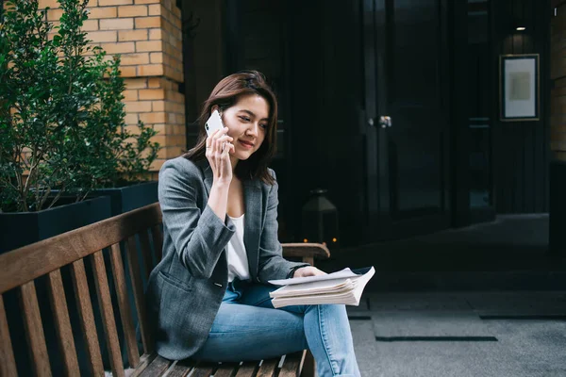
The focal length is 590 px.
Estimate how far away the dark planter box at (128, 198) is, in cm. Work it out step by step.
Edge pixels: (90, 195), (157, 185)
Physical size ≈ 32.3 cm
Size in the image = √((157 - 90)² + (195 - 185)²) = 68 px
Depth = focal length · physical size / size in the image = 590 · 32.3 / 68 = 280.2 cm
